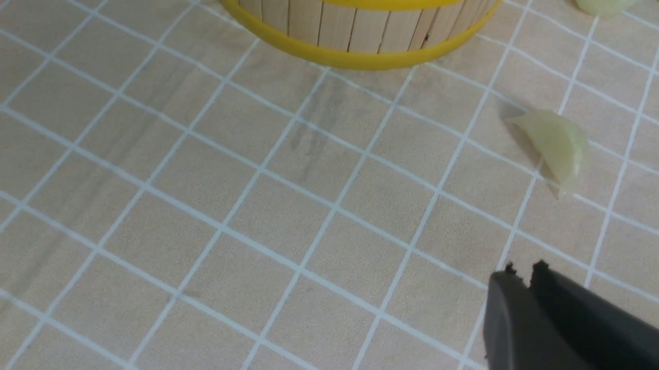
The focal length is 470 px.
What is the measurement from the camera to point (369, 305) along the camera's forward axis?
254 mm

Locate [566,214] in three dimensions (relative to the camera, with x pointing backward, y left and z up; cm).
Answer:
(-28.8, -13.9, -1.2)

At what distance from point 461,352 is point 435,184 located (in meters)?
0.097

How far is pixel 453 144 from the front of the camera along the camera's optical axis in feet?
0.976

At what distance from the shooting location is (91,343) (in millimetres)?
234

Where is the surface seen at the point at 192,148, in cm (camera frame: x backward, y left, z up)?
(-27.8, 8.7, 2.7)

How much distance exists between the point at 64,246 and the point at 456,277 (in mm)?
214

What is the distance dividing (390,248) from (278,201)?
70 mm

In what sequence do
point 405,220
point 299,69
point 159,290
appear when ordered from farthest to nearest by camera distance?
point 299,69 > point 405,220 > point 159,290

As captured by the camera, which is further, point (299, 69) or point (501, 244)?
point (299, 69)

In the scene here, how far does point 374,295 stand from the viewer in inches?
10.11

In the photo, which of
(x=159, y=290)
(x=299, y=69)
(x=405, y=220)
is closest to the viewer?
(x=159, y=290)

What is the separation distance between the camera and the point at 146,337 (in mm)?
237

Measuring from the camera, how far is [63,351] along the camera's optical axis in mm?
231

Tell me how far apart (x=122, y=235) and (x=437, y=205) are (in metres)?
0.180

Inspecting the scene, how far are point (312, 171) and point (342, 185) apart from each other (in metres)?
0.020

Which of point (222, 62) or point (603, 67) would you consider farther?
point (603, 67)

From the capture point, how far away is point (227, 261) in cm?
25.5

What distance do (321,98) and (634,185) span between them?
208 mm

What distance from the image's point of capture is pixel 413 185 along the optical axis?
0.931 ft

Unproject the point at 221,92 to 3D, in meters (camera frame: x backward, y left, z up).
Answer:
(-0.294, 0.074, 0.064)

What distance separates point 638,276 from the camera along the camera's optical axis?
0.909ft
